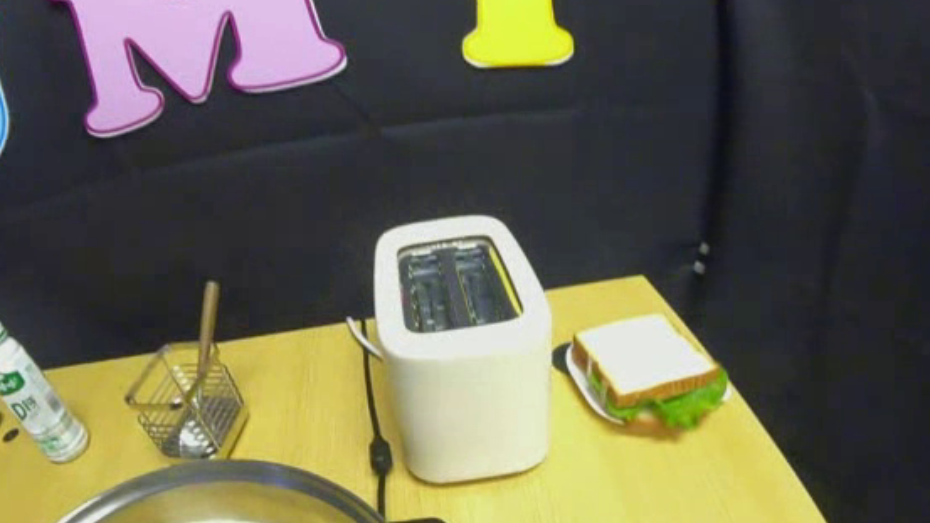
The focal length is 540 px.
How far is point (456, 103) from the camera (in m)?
0.69
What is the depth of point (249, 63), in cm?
63.0
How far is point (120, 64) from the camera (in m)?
0.60
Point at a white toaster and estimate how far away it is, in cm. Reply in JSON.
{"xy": [465, 348], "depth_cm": 36.3}
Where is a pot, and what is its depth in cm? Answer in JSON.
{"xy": [182, 517], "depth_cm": 32.5}
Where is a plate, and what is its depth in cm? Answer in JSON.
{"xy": [589, 397], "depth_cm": 48.9}
